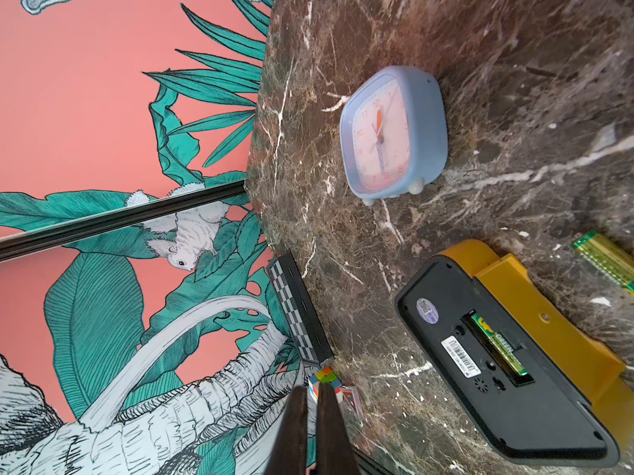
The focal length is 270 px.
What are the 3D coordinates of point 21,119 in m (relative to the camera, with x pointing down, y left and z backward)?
(-0.170, 0.456, -0.399)

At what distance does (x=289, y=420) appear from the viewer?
7.4 cm

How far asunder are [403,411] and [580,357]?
11.42 inches

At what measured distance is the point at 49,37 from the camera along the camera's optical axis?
13.13 inches

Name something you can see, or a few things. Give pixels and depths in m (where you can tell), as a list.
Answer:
- seated battery (499, 349): 0.203 m
- blue clock (392, 132): 0.224 m
- alarm (548, 411): 0.178 m
- loose battery (627, 271)
- marble table (548, 82): 0.163 m

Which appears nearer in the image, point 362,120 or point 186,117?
point 362,120

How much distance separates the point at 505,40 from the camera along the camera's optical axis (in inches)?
6.84

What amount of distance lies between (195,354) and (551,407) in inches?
26.51

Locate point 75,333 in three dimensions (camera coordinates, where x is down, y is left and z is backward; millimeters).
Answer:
(207, 556, -586)

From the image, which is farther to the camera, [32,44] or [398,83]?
[32,44]

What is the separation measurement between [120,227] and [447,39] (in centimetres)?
79.9

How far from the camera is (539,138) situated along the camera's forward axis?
0.173 m

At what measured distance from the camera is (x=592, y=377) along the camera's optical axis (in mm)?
163

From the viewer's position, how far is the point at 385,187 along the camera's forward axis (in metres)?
0.232

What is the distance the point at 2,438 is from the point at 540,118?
3.066ft

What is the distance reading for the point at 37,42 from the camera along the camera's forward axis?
33.2 cm

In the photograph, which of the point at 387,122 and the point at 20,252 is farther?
the point at 20,252

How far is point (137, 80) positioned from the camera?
0.425 meters
